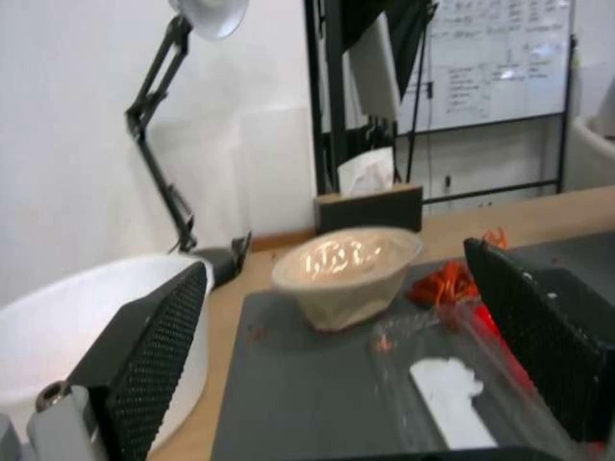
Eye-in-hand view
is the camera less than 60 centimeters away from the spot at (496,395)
yes
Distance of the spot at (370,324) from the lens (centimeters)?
40.9 centimeters or so.
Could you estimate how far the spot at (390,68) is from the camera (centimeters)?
119.2 centimeters.
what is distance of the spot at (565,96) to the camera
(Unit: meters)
Somewhere near 2.680 meters.
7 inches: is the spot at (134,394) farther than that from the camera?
no
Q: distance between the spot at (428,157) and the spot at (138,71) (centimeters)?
Just about 262.9 centimeters.
